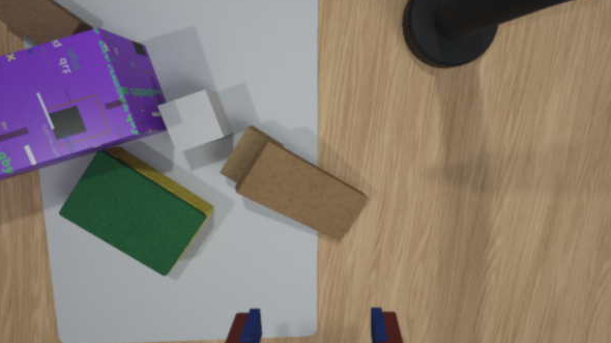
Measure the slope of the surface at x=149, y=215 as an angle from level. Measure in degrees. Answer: 0
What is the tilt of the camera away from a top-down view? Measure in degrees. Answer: 11
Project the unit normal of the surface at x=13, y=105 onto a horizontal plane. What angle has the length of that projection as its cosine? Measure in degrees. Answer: 90
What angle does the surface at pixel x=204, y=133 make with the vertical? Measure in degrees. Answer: 90
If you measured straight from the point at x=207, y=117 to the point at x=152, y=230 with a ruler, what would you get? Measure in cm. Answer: 12
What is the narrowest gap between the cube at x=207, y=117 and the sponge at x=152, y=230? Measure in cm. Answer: 4
